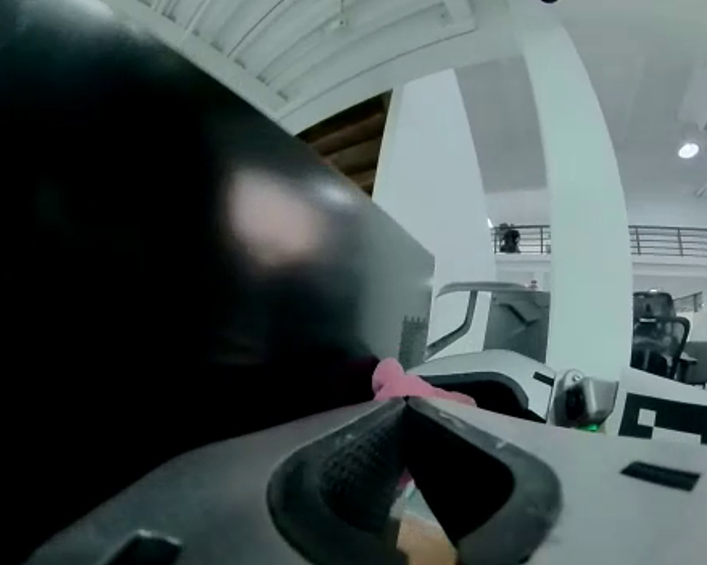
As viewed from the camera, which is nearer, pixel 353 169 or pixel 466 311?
pixel 466 311

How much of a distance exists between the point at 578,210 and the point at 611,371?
1.476ft

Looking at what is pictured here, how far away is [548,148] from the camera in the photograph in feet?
1.81

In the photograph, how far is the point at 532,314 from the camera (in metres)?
0.87

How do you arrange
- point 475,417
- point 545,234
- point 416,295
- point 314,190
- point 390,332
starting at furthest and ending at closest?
point 545,234 → point 416,295 → point 390,332 → point 314,190 → point 475,417

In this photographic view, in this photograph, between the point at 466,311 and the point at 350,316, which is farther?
the point at 466,311

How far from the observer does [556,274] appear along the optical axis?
513mm

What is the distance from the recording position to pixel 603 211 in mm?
434

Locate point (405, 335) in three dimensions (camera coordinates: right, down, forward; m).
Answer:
(0.042, 0.045, 0.197)

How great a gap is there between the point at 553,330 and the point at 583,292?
133 millimetres

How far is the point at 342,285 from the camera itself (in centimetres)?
13.8

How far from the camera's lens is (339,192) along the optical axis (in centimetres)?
13.2

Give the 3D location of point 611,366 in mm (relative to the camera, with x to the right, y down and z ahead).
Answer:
(622, 219, 378)

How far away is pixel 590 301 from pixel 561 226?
8.95 inches

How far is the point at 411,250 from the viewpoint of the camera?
202mm

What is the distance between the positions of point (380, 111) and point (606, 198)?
6.101ft

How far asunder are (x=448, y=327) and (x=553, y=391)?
115.7cm

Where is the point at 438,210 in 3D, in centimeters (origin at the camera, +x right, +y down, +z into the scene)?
(67.8, -59.5, 183.5)

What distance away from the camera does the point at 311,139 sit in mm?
2344

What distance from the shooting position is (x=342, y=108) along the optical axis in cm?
173.5

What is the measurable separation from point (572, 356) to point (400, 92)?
69.94 inches

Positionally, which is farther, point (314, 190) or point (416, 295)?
point (416, 295)

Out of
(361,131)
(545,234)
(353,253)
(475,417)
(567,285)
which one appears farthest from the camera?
(545,234)
